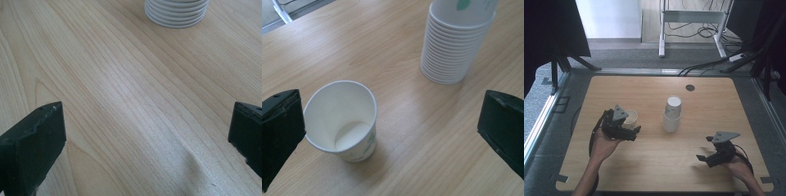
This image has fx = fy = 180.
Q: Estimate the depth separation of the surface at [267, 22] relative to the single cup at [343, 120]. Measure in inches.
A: The surface at [267, 22] sits 48.4 inches further back.
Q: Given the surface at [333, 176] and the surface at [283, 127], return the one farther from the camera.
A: The surface at [333, 176] is further away.
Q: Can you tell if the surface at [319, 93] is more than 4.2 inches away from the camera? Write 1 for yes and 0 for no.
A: 1
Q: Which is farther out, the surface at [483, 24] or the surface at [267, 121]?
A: The surface at [483, 24] is further.
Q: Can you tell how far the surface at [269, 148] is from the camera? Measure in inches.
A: 2.5 inches or so.
